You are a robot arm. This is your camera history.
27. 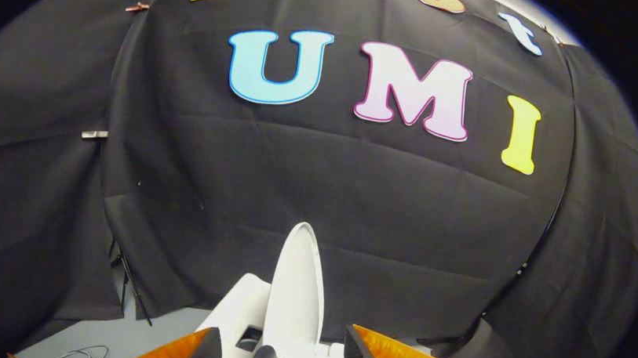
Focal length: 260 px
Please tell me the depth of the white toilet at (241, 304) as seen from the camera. The white toilet at (241, 304) appears at a camera distance of 41.7 centimetres.
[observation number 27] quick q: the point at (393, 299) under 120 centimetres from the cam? Yes
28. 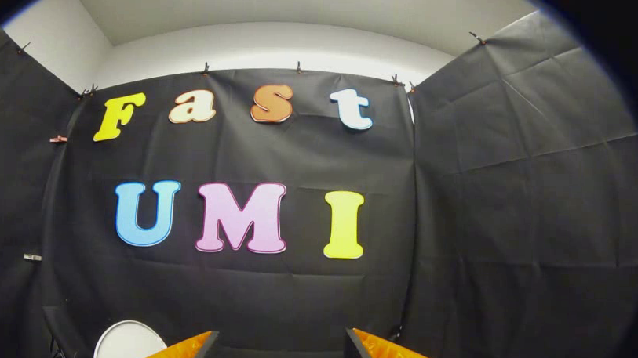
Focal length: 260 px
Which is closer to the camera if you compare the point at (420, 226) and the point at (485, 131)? Of the point at (485, 131) and the point at (420, 226), the one nearer the lens is the point at (485, 131).
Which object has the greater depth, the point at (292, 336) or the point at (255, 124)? Of the point at (292, 336) and the point at (255, 124), the more distant from the viewpoint is the point at (255, 124).
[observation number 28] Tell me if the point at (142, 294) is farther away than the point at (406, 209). No
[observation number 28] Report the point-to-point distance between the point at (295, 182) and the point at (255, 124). A string stretched from the point at (295, 182) to the point at (255, 124) would measure 36.2 centimetres.
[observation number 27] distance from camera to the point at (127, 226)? The point at (127, 226) is at a depth of 79.3 centimetres.
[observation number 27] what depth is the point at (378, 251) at Relative to the camera, the point at (378, 251) sits at a depth of 78.3 centimetres.
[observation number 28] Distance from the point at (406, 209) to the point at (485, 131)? The direct distance between the point at (485, 131) and the point at (406, 209) works out to 52.5 centimetres.
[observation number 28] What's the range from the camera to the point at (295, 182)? The camera is separated from the point at (295, 182) by 103.5 centimetres.
